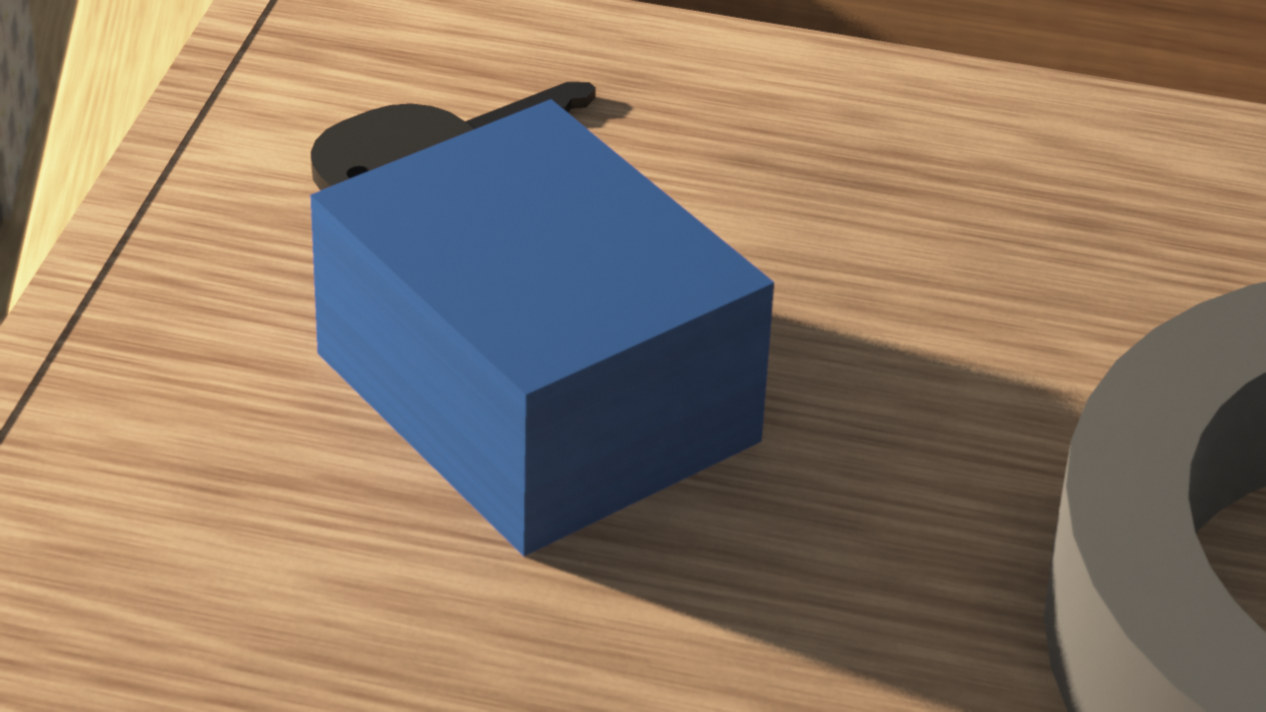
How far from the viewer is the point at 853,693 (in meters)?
0.397

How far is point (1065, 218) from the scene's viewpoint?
47.9 cm

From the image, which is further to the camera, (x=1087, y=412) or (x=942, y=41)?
(x=942, y=41)

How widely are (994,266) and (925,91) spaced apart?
0.157 feet

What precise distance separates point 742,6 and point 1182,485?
26.1 cm

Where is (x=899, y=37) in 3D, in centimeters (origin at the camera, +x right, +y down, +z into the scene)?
(5.6, -6.7, 62.9)

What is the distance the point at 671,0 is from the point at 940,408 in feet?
0.708

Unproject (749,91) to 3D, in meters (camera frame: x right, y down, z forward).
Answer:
(0.019, -0.044, 0.503)

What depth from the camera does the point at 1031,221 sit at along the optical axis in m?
0.478

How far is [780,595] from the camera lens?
1.346ft

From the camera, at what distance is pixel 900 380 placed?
44.6 centimetres

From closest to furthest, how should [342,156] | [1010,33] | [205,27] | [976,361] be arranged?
[976,361] < [342,156] < [205,27] < [1010,33]

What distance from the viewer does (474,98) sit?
499 millimetres

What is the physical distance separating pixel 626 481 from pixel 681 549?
0.041 ft

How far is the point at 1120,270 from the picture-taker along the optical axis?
469 mm

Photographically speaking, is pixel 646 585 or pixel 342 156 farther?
pixel 342 156

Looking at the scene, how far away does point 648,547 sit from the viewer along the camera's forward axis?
41.7 centimetres
